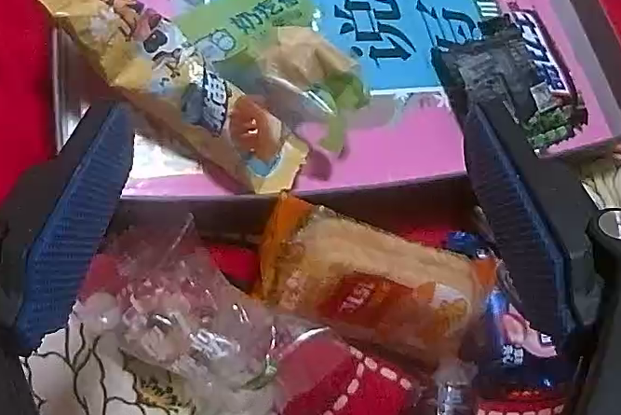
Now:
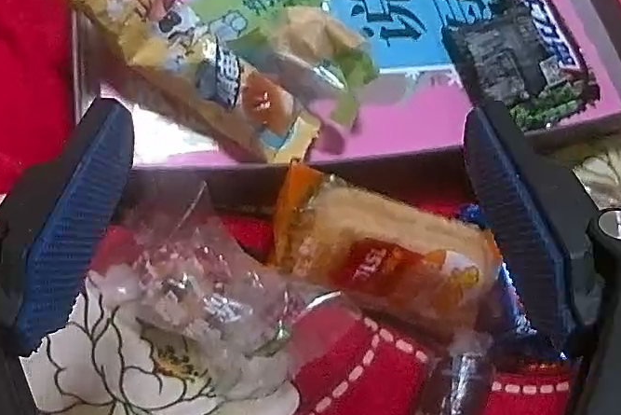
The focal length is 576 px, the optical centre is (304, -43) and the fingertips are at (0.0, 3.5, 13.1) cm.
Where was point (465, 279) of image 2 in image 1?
[453, 311]
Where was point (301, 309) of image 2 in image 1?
[288, 342]
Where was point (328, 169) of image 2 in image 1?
[317, 200]
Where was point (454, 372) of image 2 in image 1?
[440, 401]
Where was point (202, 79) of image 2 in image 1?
[188, 103]
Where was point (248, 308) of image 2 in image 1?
[235, 344]
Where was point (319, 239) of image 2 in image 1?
[308, 272]
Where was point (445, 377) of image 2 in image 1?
[430, 406]
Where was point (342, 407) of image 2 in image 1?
out of view
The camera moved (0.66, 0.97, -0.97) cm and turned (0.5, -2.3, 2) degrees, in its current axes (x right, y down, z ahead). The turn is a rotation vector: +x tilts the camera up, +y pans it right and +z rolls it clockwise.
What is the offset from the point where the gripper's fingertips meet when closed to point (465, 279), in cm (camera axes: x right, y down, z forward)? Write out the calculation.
Match in image 1: (453, 311)
Lens distortion: too large to triangulate
Depth ≈ 18.1 cm
Right of the camera ≈ 5.9 cm
Down from the camera ≈ 11.7 cm
From the fingertips = (right, down, depth) − fingertips = (5.9, 11.7, 18.1) − (0.0, 3.5, 13.1) = (5.9, 8.2, 5.0) cm
Would the fingertips close on that exact spot? no
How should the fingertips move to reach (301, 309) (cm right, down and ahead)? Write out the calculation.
Match in image 1: (288, 342)
Lens distortion: too large to triangulate
Depth ≈ 16.0 cm
Right of the camera ≈ -0.1 cm
Down from the camera ≈ 11.2 cm
From the fingertips = (right, down, depth) − fingertips = (-0.1, 11.2, 16.0) − (0.0, 3.5, 13.1) = (-0.1, 7.7, 2.9) cm
Would the fingertips close on that exact spot? no
